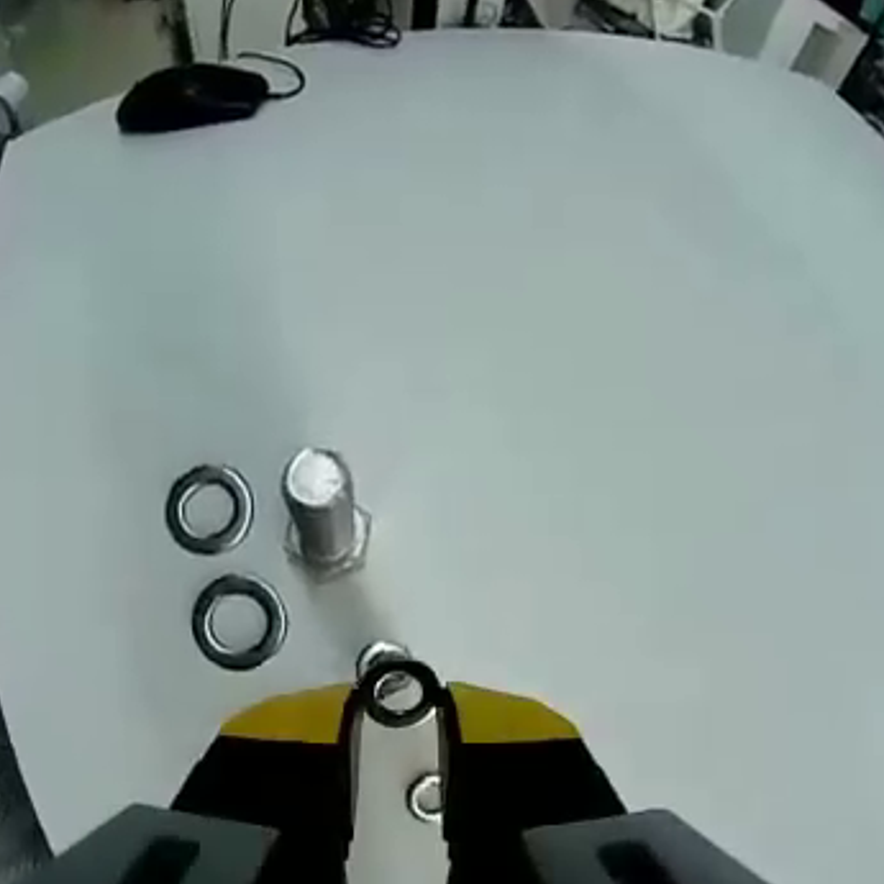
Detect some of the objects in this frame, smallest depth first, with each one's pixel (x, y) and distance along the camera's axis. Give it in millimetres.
silver metal bolt: [329, 531]; 160 mm
black computer mouse: [185, 96]; 291 mm

